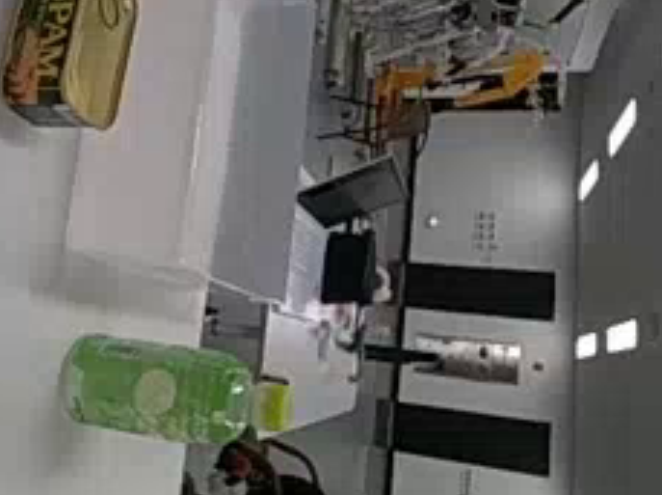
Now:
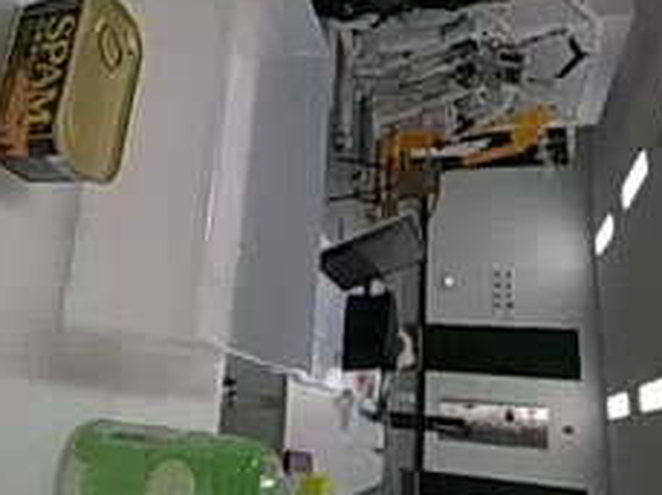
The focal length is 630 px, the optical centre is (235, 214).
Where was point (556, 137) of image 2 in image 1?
[547, 83]
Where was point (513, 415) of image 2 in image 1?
[486, 351]
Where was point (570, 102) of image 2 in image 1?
[565, 47]
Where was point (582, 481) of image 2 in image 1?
[547, 415]
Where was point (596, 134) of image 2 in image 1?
[589, 79]
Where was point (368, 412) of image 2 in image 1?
[344, 343]
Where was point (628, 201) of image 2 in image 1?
[615, 147]
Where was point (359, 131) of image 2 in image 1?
[352, 69]
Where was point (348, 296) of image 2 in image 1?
[329, 233]
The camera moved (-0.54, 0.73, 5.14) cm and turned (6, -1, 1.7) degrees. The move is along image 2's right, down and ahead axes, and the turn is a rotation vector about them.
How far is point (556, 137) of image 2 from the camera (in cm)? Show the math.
Same point in image 1: (547, 83)
Lens distortion: small
Corrected for the turn = (547, 83) rotated by (-6, 1, -1.7) degrees = (552, 141)
Shift in x = 552 - 556 = -4 px, too small to triangulate
Depth by eye: about 575.9 cm
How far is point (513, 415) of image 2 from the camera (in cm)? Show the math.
Same point in image 1: (486, 351)
Lens distortion: small
Corrected for the turn = (486, 351) rotated by (-6, 1, -1.7) degrees = (511, 415)
Shift in x = 511 - 513 = -2 px, too small to triangulate
Depth by eye: about 777.5 cm
